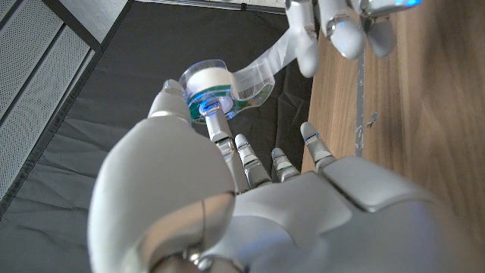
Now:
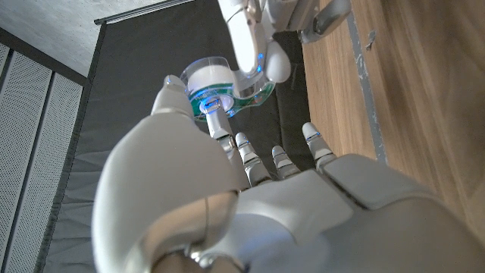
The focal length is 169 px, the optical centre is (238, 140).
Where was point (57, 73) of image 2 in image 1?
[67, 26]
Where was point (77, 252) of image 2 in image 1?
[39, 219]
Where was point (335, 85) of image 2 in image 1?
[333, 139]
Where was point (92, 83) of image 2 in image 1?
[103, 52]
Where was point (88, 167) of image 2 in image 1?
[75, 135]
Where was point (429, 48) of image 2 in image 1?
[416, 154]
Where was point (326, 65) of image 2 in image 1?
[329, 117]
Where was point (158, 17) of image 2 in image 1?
[186, 12]
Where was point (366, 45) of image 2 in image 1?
[368, 122]
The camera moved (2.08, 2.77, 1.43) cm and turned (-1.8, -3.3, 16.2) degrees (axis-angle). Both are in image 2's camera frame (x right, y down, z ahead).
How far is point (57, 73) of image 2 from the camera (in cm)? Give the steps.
Same point in image 1: (67, 26)
Lens distortion: small, but non-square pixels can throw off triangulation
Depth by eye: about 110.9 cm
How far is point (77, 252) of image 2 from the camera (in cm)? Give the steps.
Same point in image 1: (39, 219)
Lens distortion: small, but non-square pixels can throw off triangulation
Depth by eye: about 51.4 cm
